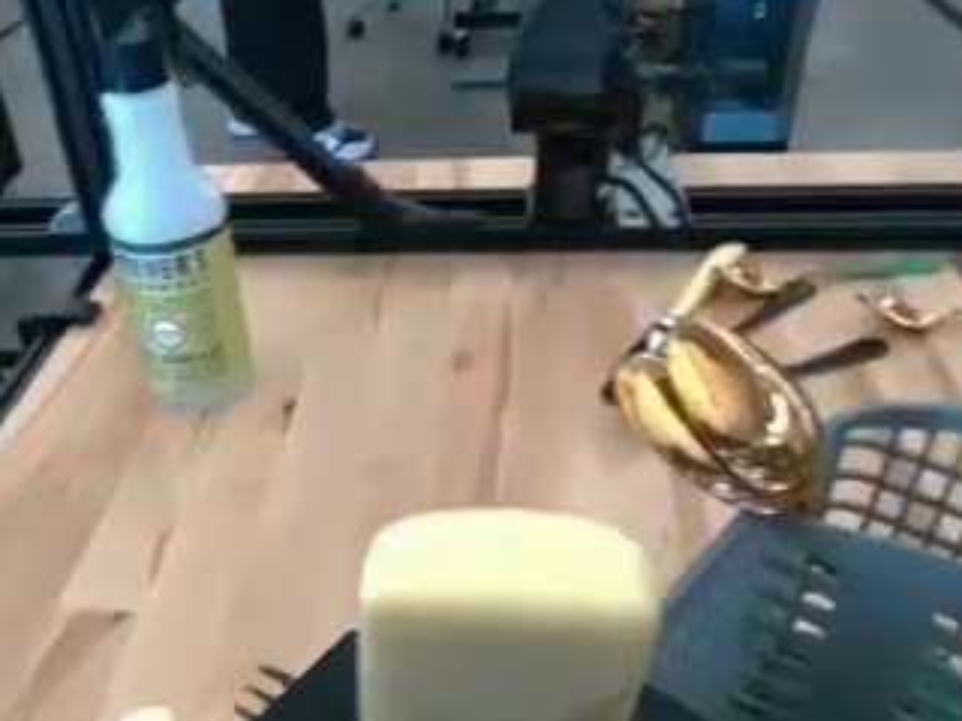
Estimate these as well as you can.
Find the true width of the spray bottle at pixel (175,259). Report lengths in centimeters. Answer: That'd be about 6.7cm.
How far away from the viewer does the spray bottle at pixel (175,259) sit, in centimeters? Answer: The camera is 54.4cm from the spray bottle at pixel (175,259).
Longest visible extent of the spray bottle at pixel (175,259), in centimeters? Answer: close to 20.7cm
